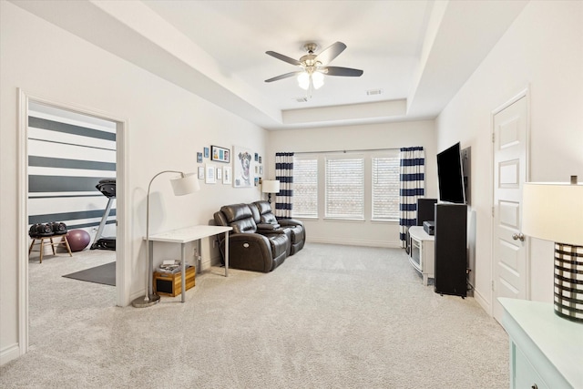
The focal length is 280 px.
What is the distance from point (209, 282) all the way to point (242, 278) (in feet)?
1.55

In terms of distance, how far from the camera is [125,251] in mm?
3131

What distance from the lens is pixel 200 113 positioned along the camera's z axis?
174 inches

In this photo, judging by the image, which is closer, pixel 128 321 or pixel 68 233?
pixel 128 321

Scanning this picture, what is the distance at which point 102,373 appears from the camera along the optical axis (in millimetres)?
1984

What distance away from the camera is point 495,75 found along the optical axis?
9.07ft

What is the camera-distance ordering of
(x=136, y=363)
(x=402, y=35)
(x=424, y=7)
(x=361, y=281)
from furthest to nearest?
(x=361, y=281)
(x=402, y=35)
(x=424, y=7)
(x=136, y=363)

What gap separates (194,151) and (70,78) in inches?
72.1

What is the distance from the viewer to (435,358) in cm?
216

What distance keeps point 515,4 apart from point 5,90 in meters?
3.87

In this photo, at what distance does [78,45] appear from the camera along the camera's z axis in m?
2.61

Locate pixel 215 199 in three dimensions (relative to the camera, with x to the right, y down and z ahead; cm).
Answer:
(-131, 8, 484)

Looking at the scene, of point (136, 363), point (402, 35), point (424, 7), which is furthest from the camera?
point (402, 35)

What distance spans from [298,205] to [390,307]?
3960 mm

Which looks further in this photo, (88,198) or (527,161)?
(88,198)

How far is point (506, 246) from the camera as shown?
8.36 feet

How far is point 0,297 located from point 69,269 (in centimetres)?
276

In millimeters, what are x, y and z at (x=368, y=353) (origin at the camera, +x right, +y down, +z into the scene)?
(609, 1261, 2227)

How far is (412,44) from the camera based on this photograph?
10.8 ft

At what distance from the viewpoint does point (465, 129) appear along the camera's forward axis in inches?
145

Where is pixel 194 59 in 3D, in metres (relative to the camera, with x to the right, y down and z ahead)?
(-1.15, -1.60, 3.33)

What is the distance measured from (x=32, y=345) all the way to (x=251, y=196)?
4215mm
